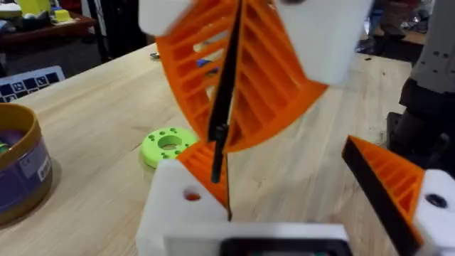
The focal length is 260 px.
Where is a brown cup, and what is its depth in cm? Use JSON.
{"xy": [21, 163], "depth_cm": 28.7}
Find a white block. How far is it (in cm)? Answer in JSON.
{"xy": [178, 206], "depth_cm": 11.4}
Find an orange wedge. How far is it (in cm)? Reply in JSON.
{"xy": [201, 160], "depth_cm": 17.8}
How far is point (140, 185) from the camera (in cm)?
36.5
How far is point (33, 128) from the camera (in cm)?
29.8
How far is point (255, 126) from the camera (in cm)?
13.9
